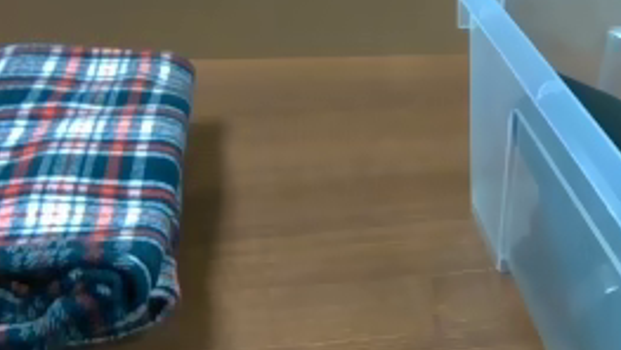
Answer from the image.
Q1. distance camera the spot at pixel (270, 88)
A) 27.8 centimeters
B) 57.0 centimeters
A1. B

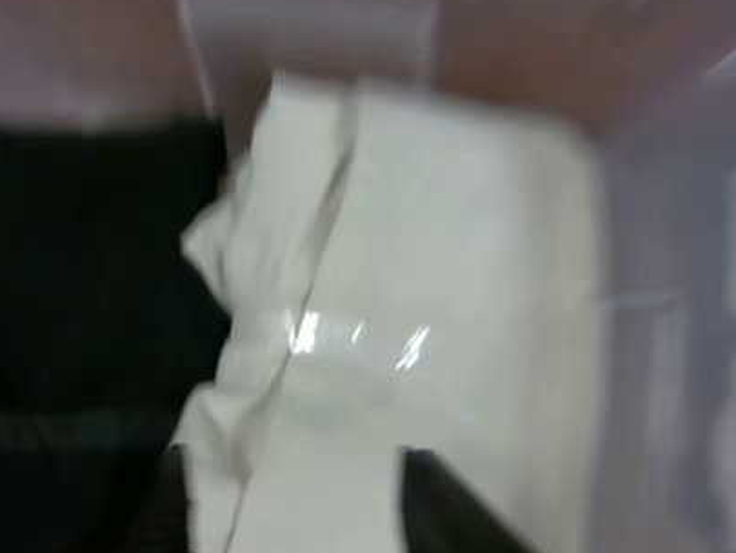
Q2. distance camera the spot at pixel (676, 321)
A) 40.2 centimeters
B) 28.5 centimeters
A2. B

